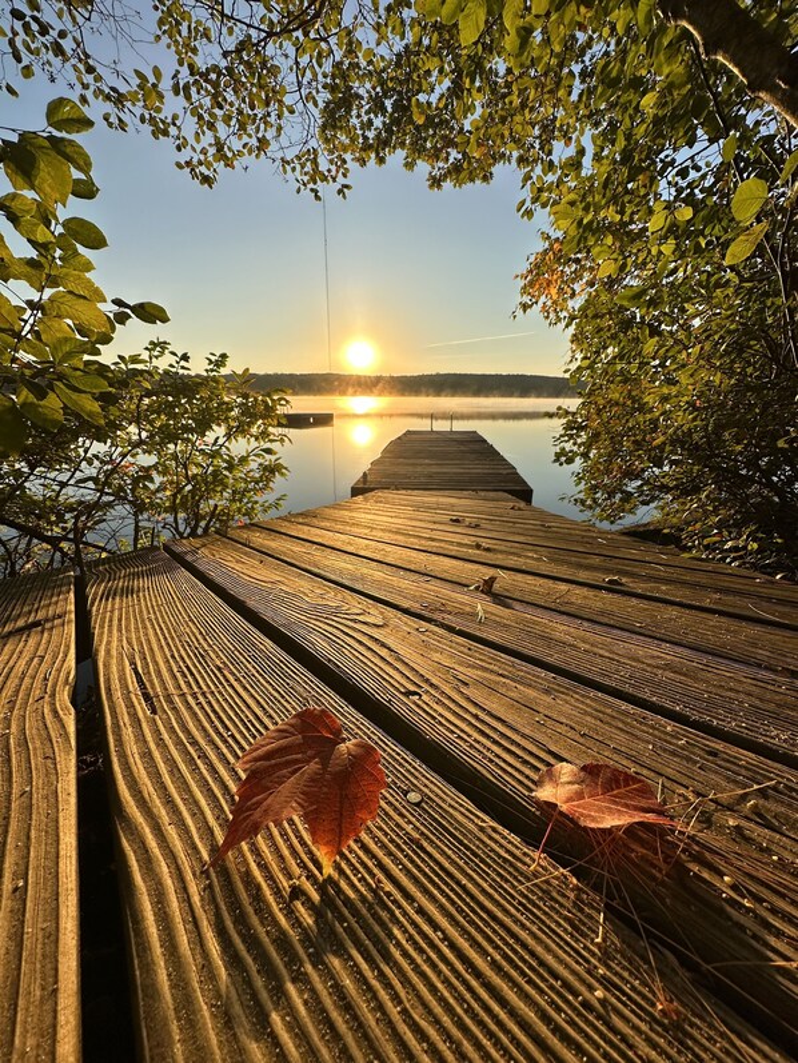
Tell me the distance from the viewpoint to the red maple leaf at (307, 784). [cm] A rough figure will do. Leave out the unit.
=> 17
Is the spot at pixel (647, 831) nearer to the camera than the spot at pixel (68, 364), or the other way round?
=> spot at pixel (647, 831)
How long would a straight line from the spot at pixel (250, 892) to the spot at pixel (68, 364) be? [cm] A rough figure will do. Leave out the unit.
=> 20
